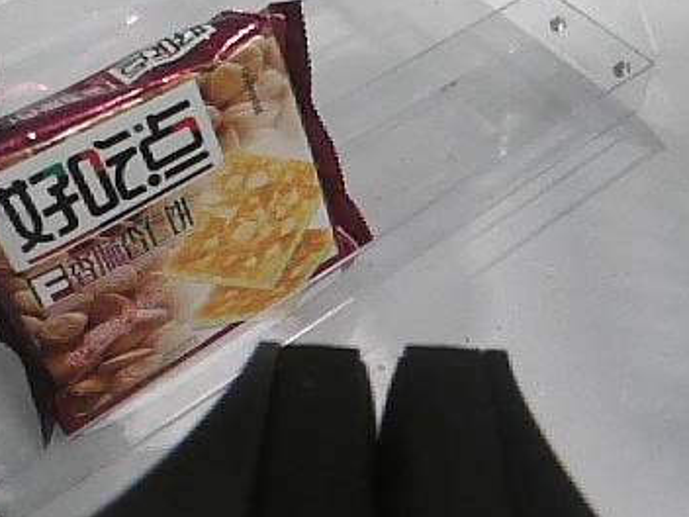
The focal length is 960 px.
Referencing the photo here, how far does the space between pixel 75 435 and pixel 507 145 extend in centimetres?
23.7

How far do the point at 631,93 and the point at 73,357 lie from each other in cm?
30.1

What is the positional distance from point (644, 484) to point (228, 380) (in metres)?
0.165

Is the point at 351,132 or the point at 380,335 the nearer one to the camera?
the point at 380,335

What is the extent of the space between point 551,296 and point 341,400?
0.321 meters

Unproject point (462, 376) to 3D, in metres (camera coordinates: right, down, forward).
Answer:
(0.013, 0.013, 0.108)

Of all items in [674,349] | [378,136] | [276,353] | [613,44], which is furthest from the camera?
[613,44]

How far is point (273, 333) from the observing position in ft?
1.315

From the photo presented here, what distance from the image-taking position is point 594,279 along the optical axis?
0.416m

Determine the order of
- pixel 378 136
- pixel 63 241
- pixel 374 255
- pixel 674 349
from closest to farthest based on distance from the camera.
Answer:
1. pixel 63 241
2. pixel 674 349
3. pixel 374 255
4. pixel 378 136

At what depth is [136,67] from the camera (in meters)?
0.325

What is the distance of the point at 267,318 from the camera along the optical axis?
1.287 feet

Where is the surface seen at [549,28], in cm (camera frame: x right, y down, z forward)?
(11.1, -12.5, 51.3)

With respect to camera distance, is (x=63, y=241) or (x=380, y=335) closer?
(x=63, y=241)

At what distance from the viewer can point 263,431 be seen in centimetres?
9.6

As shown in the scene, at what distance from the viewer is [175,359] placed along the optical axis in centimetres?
36.8

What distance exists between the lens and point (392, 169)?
45.5 centimetres

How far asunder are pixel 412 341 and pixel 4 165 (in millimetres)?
179

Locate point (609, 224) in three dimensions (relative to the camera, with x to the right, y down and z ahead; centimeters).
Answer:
(12.1, -1.6, 43.3)

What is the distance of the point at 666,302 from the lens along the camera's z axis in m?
0.407

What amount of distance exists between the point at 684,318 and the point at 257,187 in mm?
189

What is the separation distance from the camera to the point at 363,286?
1.362 ft

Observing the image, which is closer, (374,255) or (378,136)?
(374,255)
